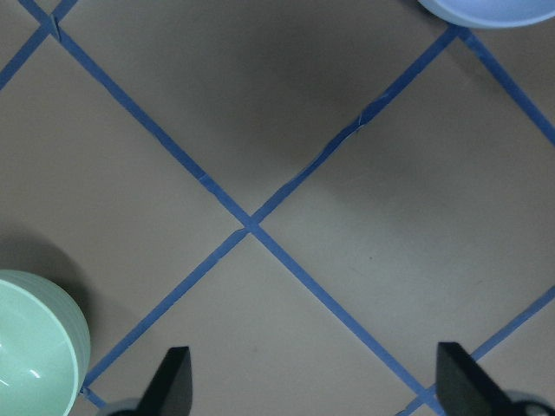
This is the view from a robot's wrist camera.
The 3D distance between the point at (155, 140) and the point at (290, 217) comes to 13.5 centimetres.
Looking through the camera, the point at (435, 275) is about 36.3 centimetres away.
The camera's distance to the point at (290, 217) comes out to 35.7 centimetres.
